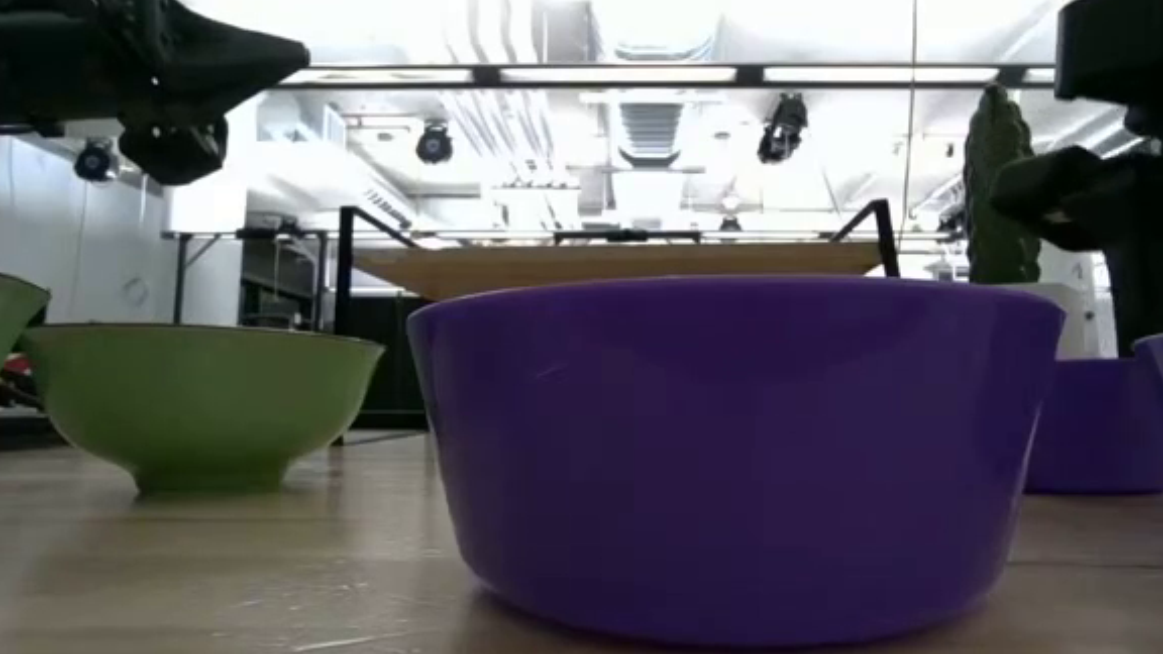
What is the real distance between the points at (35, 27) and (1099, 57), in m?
0.48
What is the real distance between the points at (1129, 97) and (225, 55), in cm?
43.9
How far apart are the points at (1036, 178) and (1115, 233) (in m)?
0.04
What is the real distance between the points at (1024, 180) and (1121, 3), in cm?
9.3
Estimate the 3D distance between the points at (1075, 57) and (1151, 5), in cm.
2.7
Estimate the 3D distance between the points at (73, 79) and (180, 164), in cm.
7.7
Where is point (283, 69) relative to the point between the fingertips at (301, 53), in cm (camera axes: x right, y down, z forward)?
-0.9, 1.1, -0.4
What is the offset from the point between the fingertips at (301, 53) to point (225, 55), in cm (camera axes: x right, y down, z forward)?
-2.9, 1.3, -2.8
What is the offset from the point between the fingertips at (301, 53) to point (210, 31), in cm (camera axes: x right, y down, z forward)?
-4.0, -0.3, -2.4
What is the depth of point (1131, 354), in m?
0.24
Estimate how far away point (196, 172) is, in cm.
43.0
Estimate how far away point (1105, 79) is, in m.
0.23
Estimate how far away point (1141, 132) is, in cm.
25.6
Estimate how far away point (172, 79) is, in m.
0.36
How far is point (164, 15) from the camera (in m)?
0.36
